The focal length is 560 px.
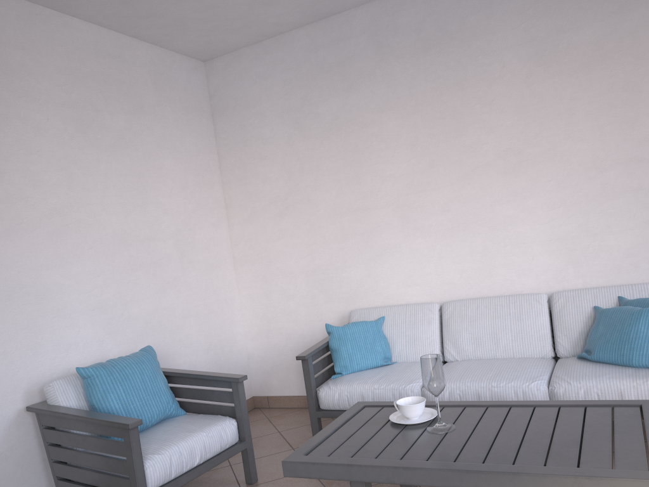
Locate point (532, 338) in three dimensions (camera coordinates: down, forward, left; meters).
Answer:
(0.57, 3.34, -1.23)

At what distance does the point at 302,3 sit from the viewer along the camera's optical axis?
3.84 meters

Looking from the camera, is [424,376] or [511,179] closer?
[424,376]

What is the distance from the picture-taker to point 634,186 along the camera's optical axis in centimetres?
331

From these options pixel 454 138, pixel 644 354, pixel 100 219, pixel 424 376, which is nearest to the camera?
pixel 424 376

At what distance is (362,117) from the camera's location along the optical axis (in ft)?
13.3

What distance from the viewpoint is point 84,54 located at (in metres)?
3.58

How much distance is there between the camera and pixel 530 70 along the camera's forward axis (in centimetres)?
353

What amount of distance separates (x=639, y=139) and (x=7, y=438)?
381cm

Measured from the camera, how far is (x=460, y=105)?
12.3 feet

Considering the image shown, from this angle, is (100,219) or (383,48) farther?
(383,48)

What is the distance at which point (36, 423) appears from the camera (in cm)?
297

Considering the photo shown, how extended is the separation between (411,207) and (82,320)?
224 centimetres

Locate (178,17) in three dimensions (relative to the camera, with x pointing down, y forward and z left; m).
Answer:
(-1.51, 3.77, 0.98)

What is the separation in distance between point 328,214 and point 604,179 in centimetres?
187

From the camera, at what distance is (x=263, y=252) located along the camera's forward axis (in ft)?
14.8

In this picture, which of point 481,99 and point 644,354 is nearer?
point 644,354

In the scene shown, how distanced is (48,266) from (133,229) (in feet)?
2.26

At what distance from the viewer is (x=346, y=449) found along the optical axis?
2.11 meters

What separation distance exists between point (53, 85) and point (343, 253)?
7.20ft

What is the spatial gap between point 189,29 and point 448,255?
2.41 m

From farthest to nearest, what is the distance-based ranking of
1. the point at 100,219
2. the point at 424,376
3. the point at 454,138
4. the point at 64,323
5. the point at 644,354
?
1. the point at 454,138
2. the point at 100,219
3. the point at 64,323
4. the point at 644,354
5. the point at 424,376

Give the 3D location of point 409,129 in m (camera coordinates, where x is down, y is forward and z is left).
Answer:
(-0.80, 3.91, -0.59)
